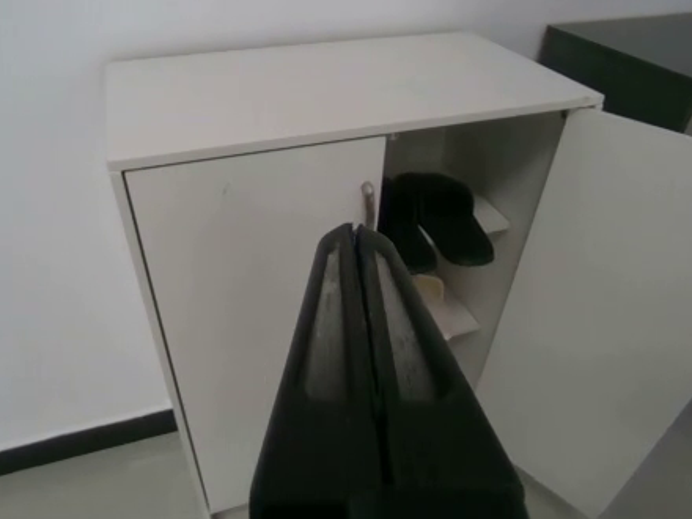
estimated depth of point <128, 475> (cm)	100
estimated depth of point <500, 360> (cm)	85
estimated depth of point <463, 334> (cm)	95
estimated depth of point <554, 11> (cm)	83
estimated depth of point <688, 230> (cm)	58
estimated depth of point <148, 283> (cm)	48
